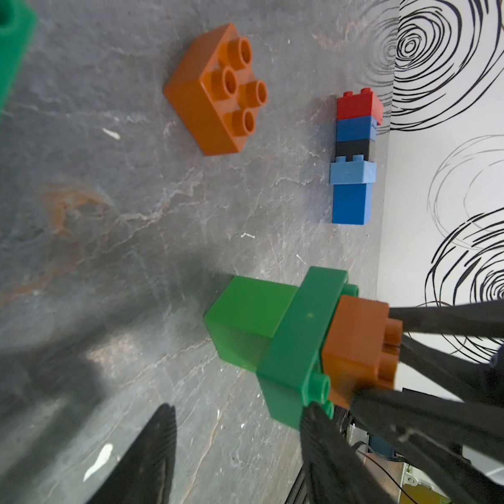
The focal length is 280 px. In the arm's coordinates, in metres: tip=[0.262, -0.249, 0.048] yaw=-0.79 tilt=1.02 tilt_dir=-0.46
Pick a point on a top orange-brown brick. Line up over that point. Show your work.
Top orange-brown brick: at (216, 95)
Where the gripper would land: (156, 374)
Offset right in the picture ≈ 0.018 m
Offset up in the picture ≈ 0.102 m
Picture right, in the arm's axes = (cos(yaw), sin(yaw)) = (cos(-0.79), sin(-0.79)) = (0.704, -0.710)
Picture up, in the arm's axes = (-sin(yaw), cos(yaw)) = (0.710, 0.704)
Move = offset right × picture right + offset up × picture up = 0.018 × (0.704, -0.710) + 0.102 × (0.710, 0.704) = (0.085, 0.059) m
New position = tip + move = (0.262, -0.249) + (0.085, 0.059) = (0.347, -0.190) m
Distance to move = √(0.085² + 0.059²) = 0.103 m
Already lined up (within 0.02 m)? 0.103 ≥ 0.02, so no
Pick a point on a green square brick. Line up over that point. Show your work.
Green square brick: at (244, 317)
Where the gripper would land: (156, 374)
Offset right in the picture ≈ 0.035 m
Offset up in the picture ≈ 0.016 m
Picture right, in the arm's axes = (cos(yaw), sin(yaw)) = (cos(-0.79), sin(-0.79)) = (0.704, -0.710)
Picture up, in the arm's axes = (-sin(yaw), cos(yaw)) = (0.710, 0.704)
Move = offset right × picture right + offset up × picture up = 0.035 × (0.704, -0.710) + 0.016 × (0.710, 0.704) = (0.036, -0.014) m
New position = tip + move = (0.262, -0.249) + (0.036, -0.014) = (0.298, -0.263) m
Distance to move = √(0.036² + (-0.014)²) = 0.039 m
Already lined up (within 0.02 m)? 0.039 ≥ 0.02, so no
